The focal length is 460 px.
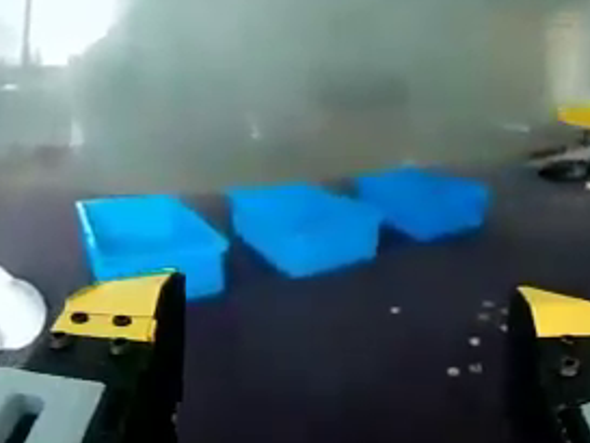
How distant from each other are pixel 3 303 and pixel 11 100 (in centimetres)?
40.8

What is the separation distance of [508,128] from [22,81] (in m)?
1.068

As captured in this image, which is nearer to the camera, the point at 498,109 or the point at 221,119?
the point at 221,119

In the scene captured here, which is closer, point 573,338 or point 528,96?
point 573,338

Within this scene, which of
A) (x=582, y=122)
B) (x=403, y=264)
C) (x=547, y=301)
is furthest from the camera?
(x=403, y=264)

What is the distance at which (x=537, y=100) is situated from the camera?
3.561 feet

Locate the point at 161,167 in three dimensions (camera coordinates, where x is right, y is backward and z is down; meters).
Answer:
(-0.212, -0.703, -0.077)

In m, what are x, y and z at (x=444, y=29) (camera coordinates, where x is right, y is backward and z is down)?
(0.314, -0.867, -0.398)

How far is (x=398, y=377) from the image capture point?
0.300m

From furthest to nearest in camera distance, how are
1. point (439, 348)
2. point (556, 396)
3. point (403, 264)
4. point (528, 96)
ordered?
point (528, 96) → point (403, 264) → point (439, 348) → point (556, 396)

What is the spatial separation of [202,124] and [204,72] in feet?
0.269

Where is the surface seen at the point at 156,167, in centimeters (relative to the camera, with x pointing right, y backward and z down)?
(-21.8, -69.9, -7.6)

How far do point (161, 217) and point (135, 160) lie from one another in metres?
0.219

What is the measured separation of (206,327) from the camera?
36.2 cm

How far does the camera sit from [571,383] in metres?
0.071

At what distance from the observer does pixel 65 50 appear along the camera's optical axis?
0.578 m

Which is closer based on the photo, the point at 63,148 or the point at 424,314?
the point at 424,314

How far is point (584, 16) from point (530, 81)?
38.2 centimetres

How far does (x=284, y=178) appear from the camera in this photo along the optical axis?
2.648ft

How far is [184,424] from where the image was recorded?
0.253 metres

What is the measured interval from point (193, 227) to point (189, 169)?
284mm

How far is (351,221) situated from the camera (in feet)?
1.522

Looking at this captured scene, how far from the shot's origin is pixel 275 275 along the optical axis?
45.9 centimetres
